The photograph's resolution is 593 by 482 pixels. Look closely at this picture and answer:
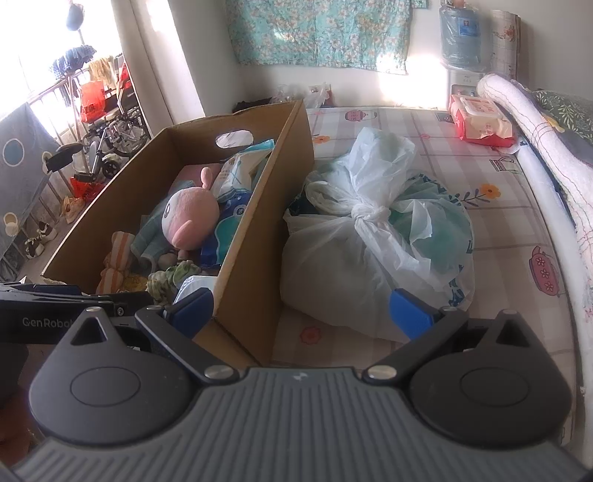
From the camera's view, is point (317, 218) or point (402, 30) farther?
point (402, 30)

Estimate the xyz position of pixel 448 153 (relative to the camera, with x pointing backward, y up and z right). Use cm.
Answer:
(-44.9, 13.4, 26.9)

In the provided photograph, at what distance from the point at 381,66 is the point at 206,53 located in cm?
117.0

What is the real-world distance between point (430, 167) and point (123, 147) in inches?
79.60

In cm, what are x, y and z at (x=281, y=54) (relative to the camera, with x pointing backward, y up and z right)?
(-169.9, 121.8, -14.3)

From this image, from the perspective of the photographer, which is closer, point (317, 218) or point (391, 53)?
point (317, 218)

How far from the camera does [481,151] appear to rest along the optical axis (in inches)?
17.15

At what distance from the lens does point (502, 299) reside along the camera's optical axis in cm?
23.8

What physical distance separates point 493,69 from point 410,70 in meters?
0.59

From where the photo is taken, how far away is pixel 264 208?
9.88 inches

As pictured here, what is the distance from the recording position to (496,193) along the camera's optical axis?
13.77 inches

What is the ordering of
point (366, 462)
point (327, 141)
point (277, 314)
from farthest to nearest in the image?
point (327, 141), point (277, 314), point (366, 462)

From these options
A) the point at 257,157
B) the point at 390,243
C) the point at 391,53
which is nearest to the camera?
the point at 390,243

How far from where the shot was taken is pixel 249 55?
1.74 metres

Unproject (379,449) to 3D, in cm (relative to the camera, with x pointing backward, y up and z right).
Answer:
(-3.5, -3.8, 1.3)

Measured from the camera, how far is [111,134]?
1.54 meters

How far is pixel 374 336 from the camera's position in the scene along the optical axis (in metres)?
0.24

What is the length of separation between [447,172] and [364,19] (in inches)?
63.49

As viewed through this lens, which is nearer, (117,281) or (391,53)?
(117,281)

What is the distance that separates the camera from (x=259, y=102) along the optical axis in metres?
1.91

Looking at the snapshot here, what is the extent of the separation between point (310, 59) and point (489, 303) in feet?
6.33

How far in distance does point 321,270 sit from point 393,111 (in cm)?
52.5

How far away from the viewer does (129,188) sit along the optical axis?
409mm
